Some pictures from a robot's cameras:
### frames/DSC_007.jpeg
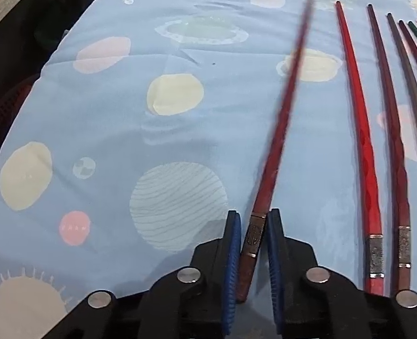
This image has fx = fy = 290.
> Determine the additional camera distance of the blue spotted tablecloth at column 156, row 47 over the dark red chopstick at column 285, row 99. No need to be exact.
approximately 4 cm
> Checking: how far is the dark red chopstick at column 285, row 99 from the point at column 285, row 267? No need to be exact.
approximately 11 cm
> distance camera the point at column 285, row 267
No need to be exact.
approximately 8 cm
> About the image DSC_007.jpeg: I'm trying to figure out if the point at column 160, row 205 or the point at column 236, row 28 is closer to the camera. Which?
the point at column 160, row 205
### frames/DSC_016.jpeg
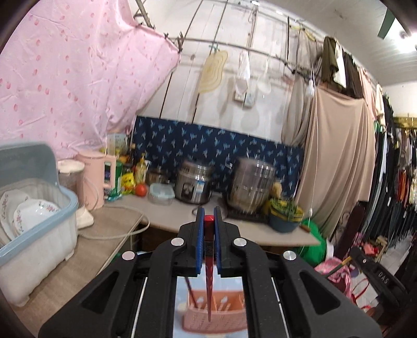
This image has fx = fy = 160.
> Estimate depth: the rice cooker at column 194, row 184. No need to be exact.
approximately 97 cm
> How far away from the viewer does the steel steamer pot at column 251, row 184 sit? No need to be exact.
approximately 90 cm
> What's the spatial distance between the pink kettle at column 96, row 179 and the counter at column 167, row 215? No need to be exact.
approximately 40 cm
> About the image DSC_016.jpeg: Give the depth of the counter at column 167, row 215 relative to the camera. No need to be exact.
approximately 79 cm
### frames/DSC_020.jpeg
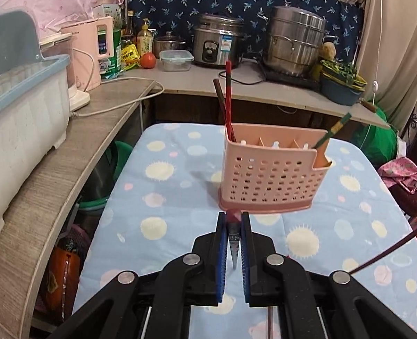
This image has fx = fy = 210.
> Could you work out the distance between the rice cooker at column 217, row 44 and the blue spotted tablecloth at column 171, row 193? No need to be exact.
approximately 76 cm
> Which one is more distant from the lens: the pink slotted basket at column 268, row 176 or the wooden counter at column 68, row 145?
the wooden counter
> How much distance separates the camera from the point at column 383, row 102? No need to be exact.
approximately 107 cm
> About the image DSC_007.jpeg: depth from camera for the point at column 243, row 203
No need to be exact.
approximately 14 cm
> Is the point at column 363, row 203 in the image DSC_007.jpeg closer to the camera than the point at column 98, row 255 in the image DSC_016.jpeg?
yes
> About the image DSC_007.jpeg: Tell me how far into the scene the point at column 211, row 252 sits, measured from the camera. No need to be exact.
approximately 9 cm
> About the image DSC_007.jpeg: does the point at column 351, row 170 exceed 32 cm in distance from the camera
no
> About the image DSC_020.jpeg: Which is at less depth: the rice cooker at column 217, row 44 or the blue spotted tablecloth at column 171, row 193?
the blue spotted tablecloth
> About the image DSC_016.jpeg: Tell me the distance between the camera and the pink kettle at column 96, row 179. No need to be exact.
approximately 56 cm
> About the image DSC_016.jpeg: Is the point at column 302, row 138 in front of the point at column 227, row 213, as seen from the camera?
no
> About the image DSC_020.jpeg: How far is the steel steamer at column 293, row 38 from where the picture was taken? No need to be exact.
approximately 74 cm
